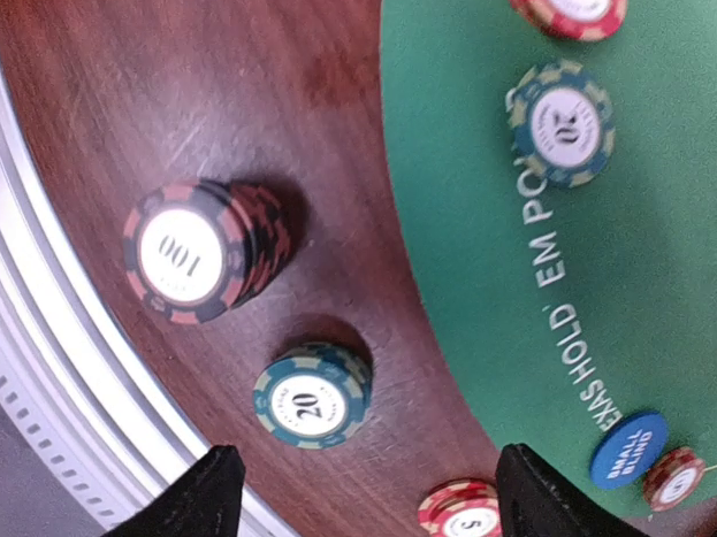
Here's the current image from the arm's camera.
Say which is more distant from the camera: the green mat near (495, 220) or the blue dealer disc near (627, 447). the blue dealer disc
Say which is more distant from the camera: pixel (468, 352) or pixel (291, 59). pixel (468, 352)
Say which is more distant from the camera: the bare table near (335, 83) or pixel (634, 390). pixel (634, 390)
